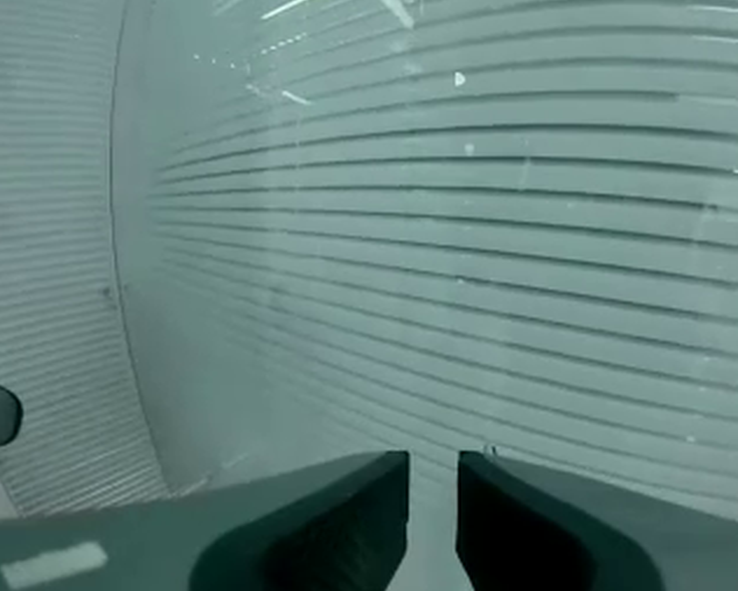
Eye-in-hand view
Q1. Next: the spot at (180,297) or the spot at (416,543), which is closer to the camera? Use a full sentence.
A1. In the comparison between the spot at (180,297) and the spot at (416,543), the closer to the camera is the spot at (416,543).

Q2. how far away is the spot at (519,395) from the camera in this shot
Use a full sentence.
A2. The spot at (519,395) has a depth from the camera of 10.3 in.

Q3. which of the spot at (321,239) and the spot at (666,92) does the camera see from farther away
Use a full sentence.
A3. In this photo, of the spot at (321,239) and the spot at (666,92), the more distant one is the spot at (321,239).

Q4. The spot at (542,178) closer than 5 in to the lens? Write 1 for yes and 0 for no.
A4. 0

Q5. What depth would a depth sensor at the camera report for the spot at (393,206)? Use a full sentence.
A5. The picture puts the spot at (393,206) at a depth of 11.8 in.

